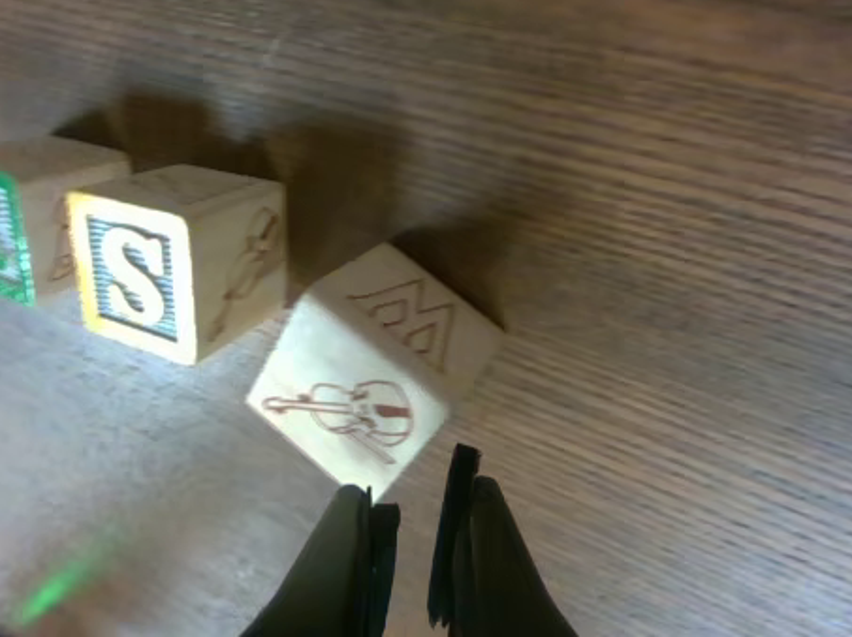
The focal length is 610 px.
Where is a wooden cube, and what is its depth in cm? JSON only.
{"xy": [0, 185], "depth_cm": 12.5}
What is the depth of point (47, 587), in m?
0.250
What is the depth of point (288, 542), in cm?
17.1
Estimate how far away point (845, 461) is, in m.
0.100
